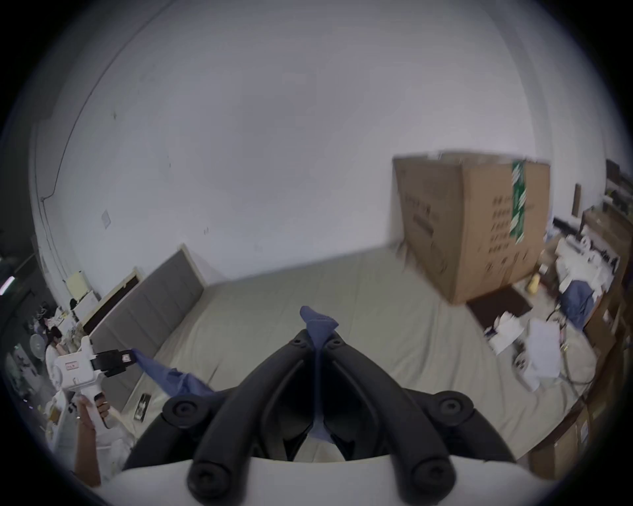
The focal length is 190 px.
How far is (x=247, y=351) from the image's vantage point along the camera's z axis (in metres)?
0.67

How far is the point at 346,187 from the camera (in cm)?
98.6

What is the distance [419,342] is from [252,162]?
3.710ft

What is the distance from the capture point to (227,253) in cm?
120.1

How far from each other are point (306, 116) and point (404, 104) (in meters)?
0.54

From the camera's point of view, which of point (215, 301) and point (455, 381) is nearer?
point (455, 381)

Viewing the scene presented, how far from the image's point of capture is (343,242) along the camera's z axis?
1.14 m

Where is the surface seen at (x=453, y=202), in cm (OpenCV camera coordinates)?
(39.4, -14.6, 43.4)

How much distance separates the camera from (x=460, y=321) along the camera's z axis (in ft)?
1.61

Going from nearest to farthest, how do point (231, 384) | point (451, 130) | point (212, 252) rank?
1. point (231, 384)
2. point (451, 130)
3. point (212, 252)

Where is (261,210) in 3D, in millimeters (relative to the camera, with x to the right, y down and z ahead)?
(-325, -255, 1063)

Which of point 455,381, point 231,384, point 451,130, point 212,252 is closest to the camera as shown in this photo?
point 455,381

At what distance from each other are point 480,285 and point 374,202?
70.7 cm

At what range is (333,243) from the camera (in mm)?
1140

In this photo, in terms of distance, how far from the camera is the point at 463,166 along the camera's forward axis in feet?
1.18

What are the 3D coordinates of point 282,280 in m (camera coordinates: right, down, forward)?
(-0.201, 0.161, 1.095)

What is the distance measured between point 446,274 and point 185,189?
58.24 inches

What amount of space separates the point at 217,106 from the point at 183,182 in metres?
0.53

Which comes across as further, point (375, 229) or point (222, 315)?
point (375, 229)

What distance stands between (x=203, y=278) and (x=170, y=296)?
13.79 inches

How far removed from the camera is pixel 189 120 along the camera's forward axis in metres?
0.79

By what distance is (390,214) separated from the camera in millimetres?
1044

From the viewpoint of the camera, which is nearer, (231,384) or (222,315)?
(231,384)
